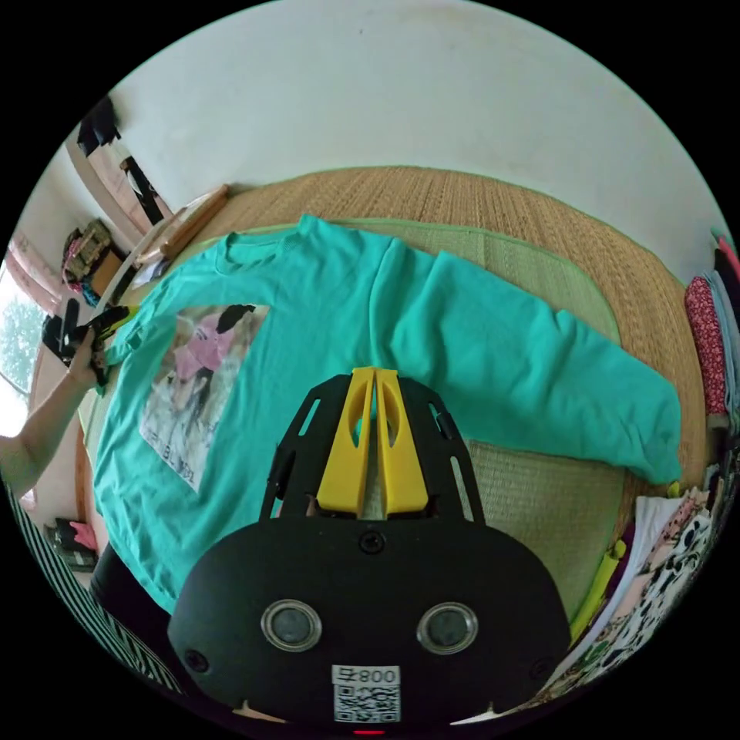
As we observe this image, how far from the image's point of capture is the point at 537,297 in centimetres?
21.0

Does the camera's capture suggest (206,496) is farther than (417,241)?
No

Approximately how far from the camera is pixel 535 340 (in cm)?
18.8

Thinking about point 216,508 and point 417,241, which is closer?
point 216,508

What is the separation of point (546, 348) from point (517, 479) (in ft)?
0.440

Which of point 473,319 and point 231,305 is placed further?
point 231,305

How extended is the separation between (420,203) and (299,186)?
1.238 feet

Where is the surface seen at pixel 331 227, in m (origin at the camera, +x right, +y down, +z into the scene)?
(-0.065, -0.245, 0.303)

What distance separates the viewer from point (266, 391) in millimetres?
237

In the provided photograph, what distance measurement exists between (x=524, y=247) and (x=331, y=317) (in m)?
0.323

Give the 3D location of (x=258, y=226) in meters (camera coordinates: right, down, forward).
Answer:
(-0.270, -0.360, 0.402)

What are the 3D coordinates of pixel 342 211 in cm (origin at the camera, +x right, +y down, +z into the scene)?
(-5.8, -32.9, 35.5)

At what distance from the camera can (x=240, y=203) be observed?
50.8 cm

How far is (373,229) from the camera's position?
1.031ft

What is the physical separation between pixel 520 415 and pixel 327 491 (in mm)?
188

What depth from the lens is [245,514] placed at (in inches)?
7.32

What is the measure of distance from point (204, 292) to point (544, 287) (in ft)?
1.926

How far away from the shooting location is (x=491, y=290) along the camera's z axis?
0.724 feet

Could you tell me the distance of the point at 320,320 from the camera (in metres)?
0.261

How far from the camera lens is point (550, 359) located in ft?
0.573

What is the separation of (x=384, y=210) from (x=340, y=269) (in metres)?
0.179
